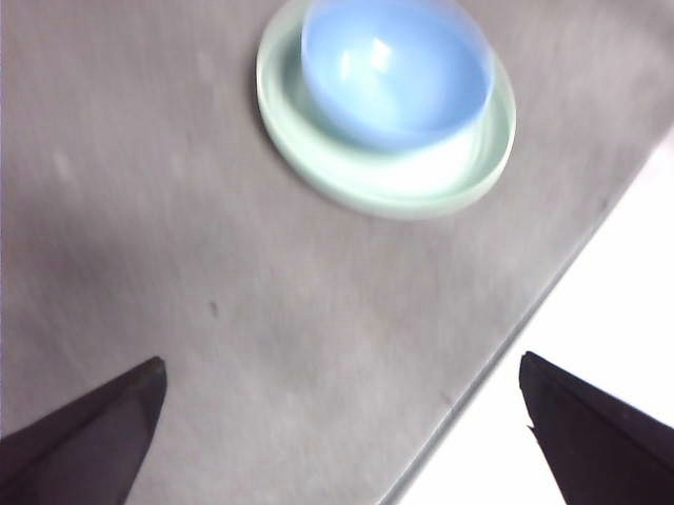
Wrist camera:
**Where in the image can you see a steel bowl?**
I don't see any steel bowl in this image.

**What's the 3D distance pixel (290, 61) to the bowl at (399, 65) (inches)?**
Approximately 3.4 in.

